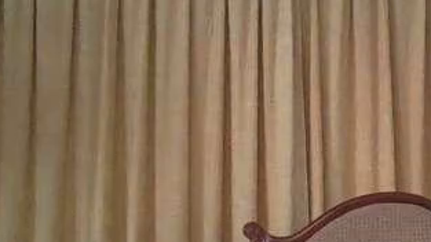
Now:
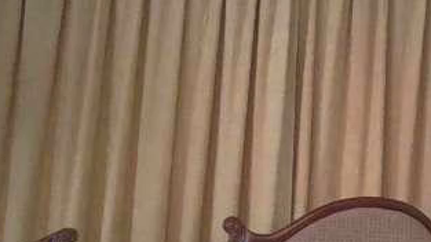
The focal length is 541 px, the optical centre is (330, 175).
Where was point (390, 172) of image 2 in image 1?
[402, 166]
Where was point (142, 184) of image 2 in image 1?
[162, 197]
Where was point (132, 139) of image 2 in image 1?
[149, 154]
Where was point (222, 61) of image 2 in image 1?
[229, 71]
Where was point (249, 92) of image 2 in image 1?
[259, 99]
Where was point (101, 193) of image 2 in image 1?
[123, 209]
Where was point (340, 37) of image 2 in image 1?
[343, 37]
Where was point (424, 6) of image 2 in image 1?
out of view
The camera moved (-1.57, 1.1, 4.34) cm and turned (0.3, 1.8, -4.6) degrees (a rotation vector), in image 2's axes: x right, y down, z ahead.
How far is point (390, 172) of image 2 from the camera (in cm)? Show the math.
Same point in image 1: (402, 166)
Lens distortion: small
Corrected for the turn = (402, 166) rotated by (-0.3, -1.8, 4.6) degrees = (385, 174)
Disparity in x = 385 - 390 = -5 px, too small to triangulate
Depth ≈ 255.5 cm
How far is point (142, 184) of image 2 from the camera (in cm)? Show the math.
Same point in image 1: (162, 197)
Lens distortion: small
Corrected for the turn = (162, 197) rotated by (-0.3, -1.8, 4.6) degrees = (142, 186)
Disparity in y = 186 - 184 = 2 px, too small to triangulate
Depth ≈ 237.2 cm
